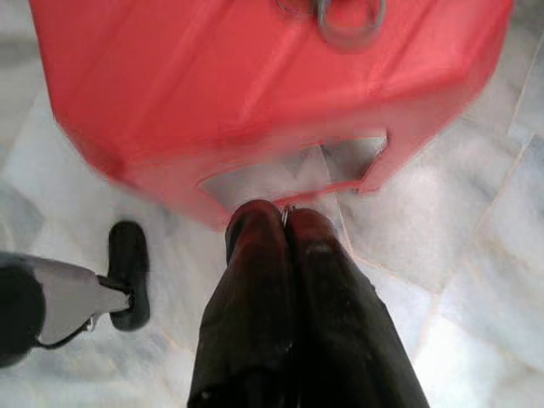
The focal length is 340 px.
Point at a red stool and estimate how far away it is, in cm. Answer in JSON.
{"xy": [174, 93], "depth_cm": 20.2}
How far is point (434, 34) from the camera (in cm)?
19.6
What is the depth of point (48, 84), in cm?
21.3
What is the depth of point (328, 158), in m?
0.63
